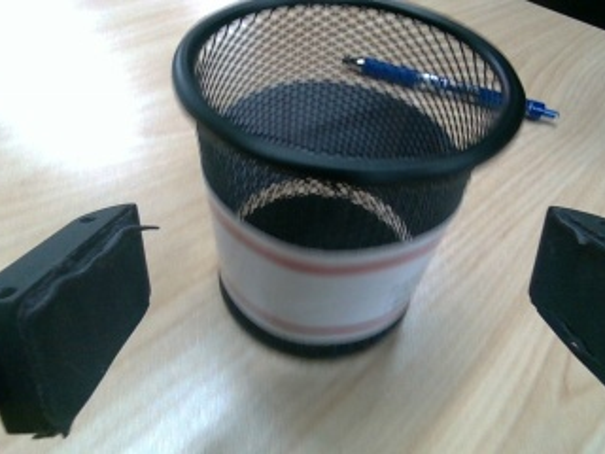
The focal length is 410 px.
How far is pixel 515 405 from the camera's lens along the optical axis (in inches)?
5.88

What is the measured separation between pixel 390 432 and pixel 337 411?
19mm

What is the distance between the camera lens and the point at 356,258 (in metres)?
0.11

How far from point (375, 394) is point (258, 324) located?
50 mm

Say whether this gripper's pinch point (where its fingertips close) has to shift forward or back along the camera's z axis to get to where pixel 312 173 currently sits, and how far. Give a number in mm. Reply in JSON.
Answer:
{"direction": "back", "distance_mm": 22}

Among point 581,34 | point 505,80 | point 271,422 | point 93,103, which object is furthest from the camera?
point 581,34

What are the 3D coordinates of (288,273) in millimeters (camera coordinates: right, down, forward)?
(-4, 13, 117)

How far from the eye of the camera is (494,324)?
0.17 meters

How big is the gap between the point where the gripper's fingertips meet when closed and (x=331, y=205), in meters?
0.01

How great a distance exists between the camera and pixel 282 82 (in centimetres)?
14.3

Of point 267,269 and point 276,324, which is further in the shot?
point 276,324

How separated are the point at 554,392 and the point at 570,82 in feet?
0.84

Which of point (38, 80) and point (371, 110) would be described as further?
point (38, 80)

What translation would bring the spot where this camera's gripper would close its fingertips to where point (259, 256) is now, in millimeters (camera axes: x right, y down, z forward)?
(-20, 13, 10)

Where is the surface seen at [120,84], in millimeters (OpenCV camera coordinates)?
(-118, -92, 268)

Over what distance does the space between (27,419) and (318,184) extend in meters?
0.07

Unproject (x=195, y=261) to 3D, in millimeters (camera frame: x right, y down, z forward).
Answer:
(-47, 15, 183)

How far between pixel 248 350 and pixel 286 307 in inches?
1.45

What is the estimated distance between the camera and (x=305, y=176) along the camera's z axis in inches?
3.46

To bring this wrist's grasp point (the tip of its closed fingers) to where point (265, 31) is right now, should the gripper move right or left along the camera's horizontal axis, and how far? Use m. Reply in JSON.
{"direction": "left", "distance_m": 0.020}

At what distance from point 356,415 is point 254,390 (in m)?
0.04

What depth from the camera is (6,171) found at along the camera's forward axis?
21.2 cm

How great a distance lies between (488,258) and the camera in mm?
193

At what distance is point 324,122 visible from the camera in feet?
0.50

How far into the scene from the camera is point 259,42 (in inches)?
5.24

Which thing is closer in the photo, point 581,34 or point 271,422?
point 271,422

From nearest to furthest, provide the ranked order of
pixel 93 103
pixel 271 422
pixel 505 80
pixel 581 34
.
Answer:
pixel 505 80 < pixel 271 422 < pixel 93 103 < pixel 581 34
